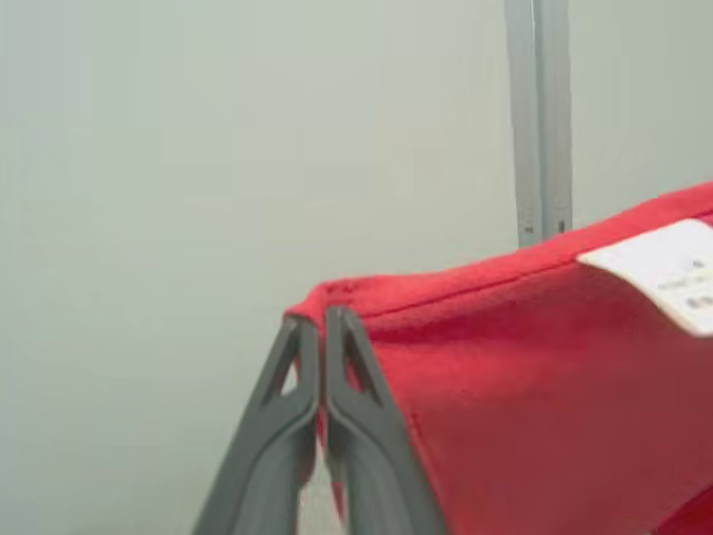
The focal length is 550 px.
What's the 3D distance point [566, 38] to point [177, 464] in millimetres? about 739 mm
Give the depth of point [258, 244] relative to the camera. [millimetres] about 674 mm
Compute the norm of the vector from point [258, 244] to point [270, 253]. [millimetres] about 19 mm
